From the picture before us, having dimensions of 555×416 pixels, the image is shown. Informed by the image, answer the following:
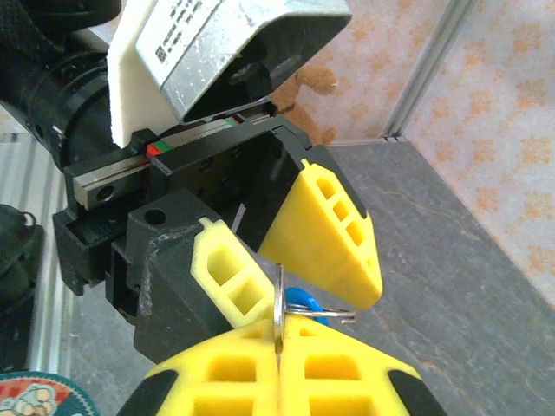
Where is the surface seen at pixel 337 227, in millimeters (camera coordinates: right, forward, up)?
(23, 140, -9)

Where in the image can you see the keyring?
(301,300)

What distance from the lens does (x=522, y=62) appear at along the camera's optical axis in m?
0.57

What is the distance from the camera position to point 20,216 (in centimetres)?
35.5

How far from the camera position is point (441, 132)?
29.27 inches

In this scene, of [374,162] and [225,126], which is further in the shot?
[374,162]

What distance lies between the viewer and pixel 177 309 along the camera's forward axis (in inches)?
3.59

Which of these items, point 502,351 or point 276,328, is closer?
point 276,328

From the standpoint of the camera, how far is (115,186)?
108mm

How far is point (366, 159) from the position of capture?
2.393 feet

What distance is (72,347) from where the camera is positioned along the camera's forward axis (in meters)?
0.38

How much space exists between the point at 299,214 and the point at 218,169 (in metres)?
0.04

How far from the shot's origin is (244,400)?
0.194 ft

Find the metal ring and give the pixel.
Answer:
(334,312)

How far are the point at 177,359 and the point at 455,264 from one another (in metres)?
0.61

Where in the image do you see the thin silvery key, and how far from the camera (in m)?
(279, 299), 0.079 m

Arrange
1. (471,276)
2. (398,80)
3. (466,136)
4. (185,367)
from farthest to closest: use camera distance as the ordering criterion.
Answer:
(398,80) → (466,136) → (471,276) → (185,367)

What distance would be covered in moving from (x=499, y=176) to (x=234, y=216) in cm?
63.7

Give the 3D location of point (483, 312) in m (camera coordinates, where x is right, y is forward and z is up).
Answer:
(0.316, 0.524, -0.167)
